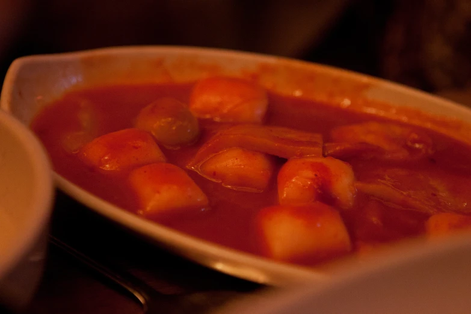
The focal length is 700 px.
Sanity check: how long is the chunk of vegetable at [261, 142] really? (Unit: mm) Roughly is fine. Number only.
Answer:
46
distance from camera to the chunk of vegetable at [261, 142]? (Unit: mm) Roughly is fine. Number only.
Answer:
264
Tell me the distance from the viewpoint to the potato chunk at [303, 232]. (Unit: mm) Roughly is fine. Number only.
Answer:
219
